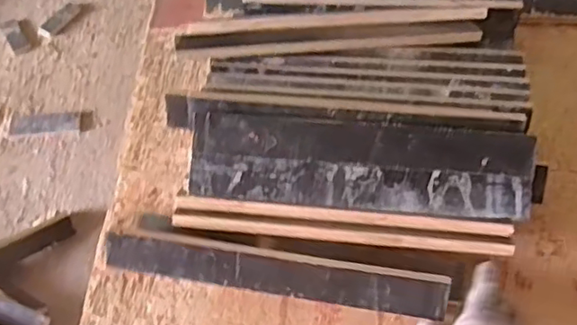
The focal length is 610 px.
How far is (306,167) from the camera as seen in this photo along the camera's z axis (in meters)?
0.68

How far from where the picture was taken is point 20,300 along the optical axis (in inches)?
52.86

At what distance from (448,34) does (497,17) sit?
0.07 m

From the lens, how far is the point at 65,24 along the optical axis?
1830 millimetres

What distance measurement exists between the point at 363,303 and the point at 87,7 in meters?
1.55

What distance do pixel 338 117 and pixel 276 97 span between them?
0.08 metres

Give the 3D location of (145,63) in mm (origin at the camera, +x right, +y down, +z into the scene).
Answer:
(-206, -143, 874)

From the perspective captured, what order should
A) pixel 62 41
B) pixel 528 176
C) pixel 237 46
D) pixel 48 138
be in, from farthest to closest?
1. pixel 62 41
2. pixel 48 138
3. pixel 237 46
4. pixel 528 176

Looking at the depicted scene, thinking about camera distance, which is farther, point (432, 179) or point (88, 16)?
point (88, 16)

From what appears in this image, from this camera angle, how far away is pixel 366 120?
2.232 ft

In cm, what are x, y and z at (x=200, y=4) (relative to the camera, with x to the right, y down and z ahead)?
(-13.2, -23.8, 91.7)

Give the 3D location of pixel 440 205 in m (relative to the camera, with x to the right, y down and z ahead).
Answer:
(0.168, 0.047, 0.672)

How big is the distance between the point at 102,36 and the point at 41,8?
0.27m

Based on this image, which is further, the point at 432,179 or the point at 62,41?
the point at 62,41

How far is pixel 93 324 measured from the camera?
672mm

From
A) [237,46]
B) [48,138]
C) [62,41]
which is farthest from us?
[62,41]

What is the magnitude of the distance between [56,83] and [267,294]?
1.28 metres

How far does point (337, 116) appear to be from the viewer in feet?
2.25

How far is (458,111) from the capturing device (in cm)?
69.1

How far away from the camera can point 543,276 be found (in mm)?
680

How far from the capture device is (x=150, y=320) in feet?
2.21

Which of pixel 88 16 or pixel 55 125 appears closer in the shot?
pixel 55 125

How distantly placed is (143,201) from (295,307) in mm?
233
